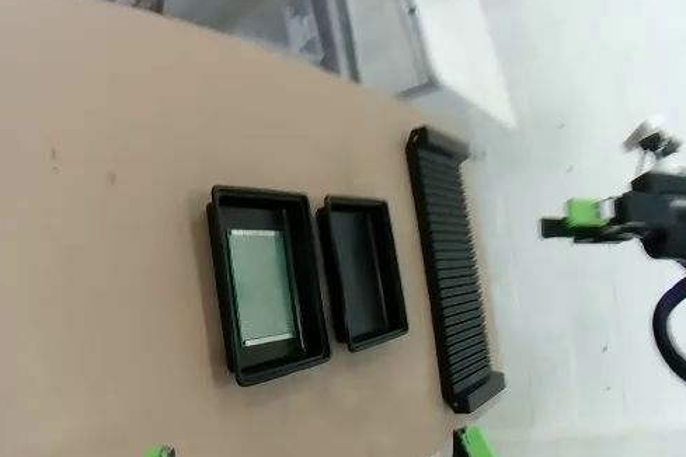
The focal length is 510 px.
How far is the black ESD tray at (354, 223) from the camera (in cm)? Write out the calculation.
Actual size ≈ 18.6 cm
Edge pixels: (350, 198), (374, 345)
Apparent size = √((374 - 350)² + (345 - 198)²) = 149 px
Depth = focal length · actual size / apparent size = 510 · 18.6 / 149 = 63.7 cm
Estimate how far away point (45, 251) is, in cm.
35.0
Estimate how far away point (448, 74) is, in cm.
108.3
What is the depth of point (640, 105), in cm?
148.9
